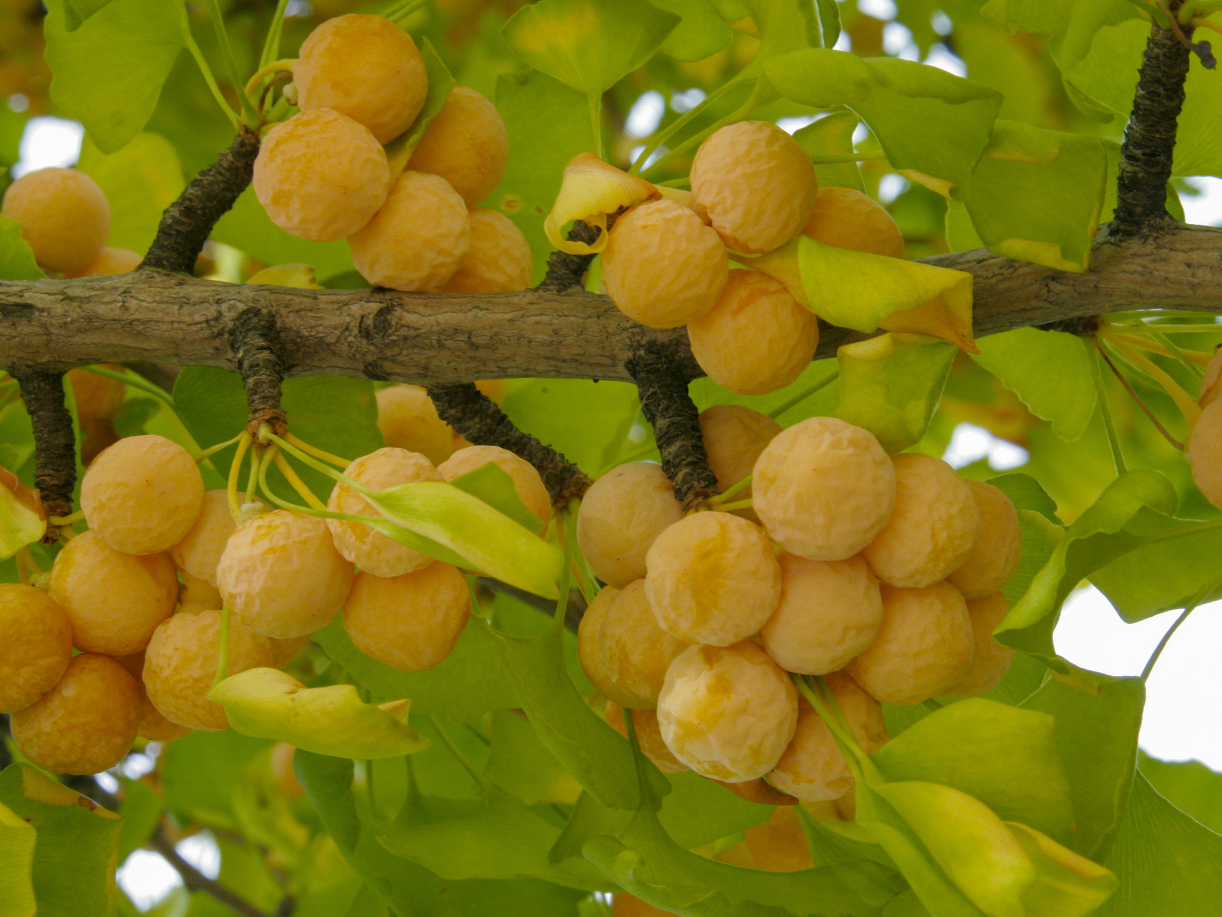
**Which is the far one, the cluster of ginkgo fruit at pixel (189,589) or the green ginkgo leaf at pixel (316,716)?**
The cluster of ginkgo fruit is more distant.

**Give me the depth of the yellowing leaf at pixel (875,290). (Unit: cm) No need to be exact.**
About 28 centimetres from the camera.

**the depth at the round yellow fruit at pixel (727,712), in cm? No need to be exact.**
It's about 29 centimetres away.

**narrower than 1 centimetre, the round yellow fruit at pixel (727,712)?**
No

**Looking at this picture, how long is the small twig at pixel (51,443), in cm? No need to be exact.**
around 4 centimetres

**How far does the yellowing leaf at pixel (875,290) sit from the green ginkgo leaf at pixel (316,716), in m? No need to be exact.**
It's about 0.11 metres.

